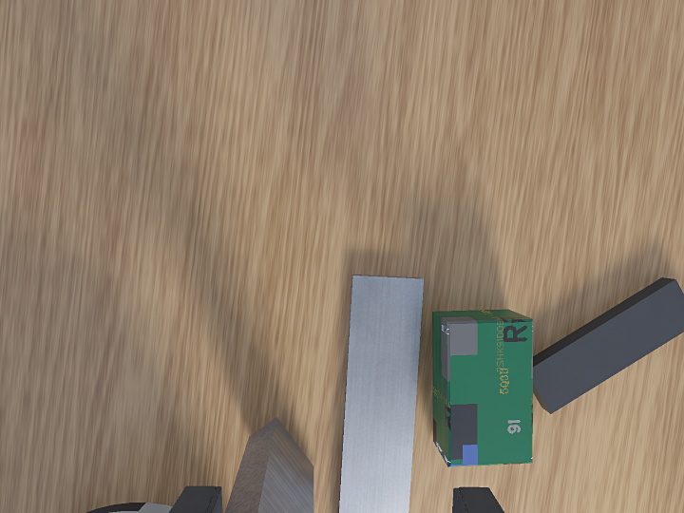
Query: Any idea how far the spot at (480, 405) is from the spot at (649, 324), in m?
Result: 0.077 metres
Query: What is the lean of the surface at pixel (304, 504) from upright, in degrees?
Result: 0°
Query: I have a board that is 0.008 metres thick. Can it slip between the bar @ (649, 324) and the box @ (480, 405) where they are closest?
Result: no
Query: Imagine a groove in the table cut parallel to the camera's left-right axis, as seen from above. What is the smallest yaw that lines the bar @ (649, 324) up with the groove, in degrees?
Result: 31°
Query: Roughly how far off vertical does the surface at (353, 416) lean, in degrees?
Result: 90°
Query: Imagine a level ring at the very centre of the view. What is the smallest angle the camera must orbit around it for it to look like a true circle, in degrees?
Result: 4°
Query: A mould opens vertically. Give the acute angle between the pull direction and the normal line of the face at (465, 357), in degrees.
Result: 0°
